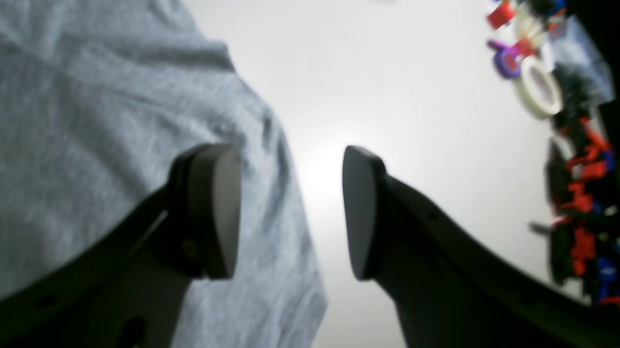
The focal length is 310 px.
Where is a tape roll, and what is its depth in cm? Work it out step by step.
Location: (538, 88)
Endpoints: (523, 59), (552, 116)
Apparent span = sqrt((552 - 523)^2 + (116 - 59)^2) = 64 px
Physical span: about 11.5 cm
Depth = focal length * physical span / apparent span = 310 * 11.5 / 64 = 55.7 cm
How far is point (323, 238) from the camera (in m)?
0.286
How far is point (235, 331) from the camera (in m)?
0.227
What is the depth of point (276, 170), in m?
0.279
